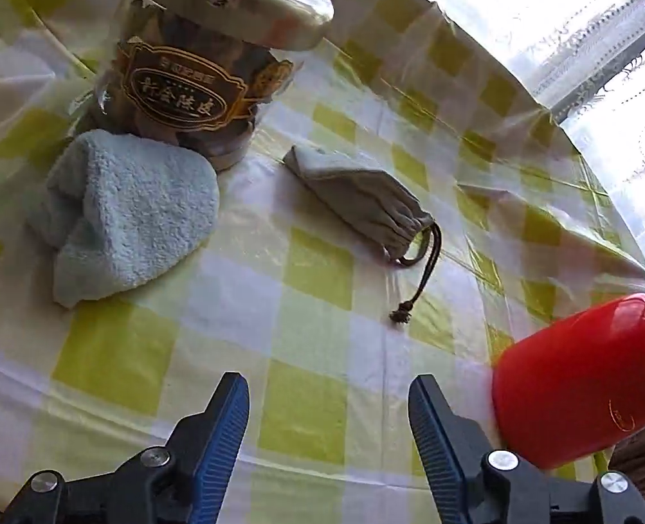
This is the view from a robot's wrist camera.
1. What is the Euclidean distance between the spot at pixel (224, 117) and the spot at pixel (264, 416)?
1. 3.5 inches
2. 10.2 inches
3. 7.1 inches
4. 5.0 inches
3. 7.1 inches
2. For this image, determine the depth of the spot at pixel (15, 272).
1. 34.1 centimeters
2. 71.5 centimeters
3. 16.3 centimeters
3. 16.3 centimeters
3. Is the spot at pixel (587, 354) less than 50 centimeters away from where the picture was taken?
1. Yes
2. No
1. Yes
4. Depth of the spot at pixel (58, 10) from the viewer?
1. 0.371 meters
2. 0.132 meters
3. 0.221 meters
3. 0.221 meters
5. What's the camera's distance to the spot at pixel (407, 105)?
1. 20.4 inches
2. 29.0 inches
1. 20.4 inches
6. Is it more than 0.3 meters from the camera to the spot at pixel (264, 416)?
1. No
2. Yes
1. No
